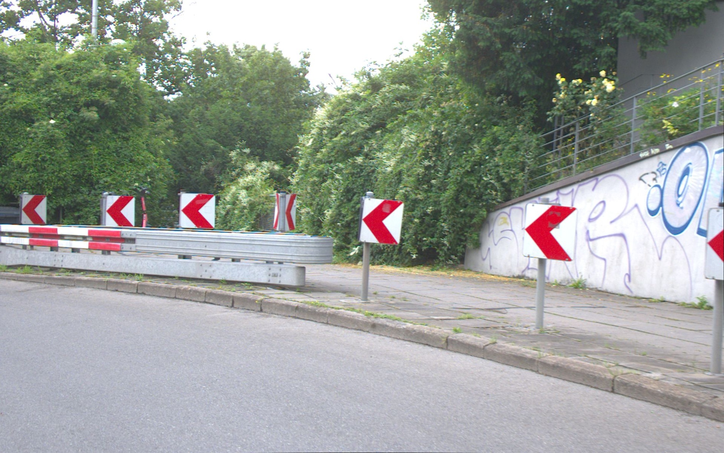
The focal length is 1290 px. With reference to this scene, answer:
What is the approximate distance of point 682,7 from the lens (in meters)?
18.6

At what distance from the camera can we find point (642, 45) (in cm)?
2047

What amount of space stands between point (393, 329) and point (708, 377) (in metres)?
3.98

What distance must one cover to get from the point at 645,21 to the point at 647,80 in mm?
2092

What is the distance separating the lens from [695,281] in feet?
50.4

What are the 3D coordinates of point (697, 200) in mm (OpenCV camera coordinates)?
(4085, -256, 15622)

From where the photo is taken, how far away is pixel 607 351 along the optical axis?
1098 cm

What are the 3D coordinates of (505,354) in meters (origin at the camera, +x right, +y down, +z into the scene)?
(1.32, 1.18, 11.63)

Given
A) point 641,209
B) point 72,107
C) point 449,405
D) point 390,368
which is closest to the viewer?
point 449,405

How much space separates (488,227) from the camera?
20.8 metres

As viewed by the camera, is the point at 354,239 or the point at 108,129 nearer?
the point at 354,239

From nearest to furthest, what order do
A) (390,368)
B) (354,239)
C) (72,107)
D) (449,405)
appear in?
1. (449,405)
2. (390,368)
3. (354,239)
4. (72,107)

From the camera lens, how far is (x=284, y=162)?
36.3m

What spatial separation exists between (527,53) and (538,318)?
381 inches

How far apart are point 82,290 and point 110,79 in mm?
16336

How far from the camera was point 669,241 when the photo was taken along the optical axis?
16059 millimetres

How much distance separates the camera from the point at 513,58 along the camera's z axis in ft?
62.3

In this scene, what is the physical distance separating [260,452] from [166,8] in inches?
1594

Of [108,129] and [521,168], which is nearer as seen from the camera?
[521,168]

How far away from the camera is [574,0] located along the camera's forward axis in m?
18.4

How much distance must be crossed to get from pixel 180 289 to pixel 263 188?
1499 cm

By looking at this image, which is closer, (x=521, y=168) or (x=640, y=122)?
(x=640, y=122)

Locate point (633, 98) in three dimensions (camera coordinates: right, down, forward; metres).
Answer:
(4.34, -1.94, 20.47)
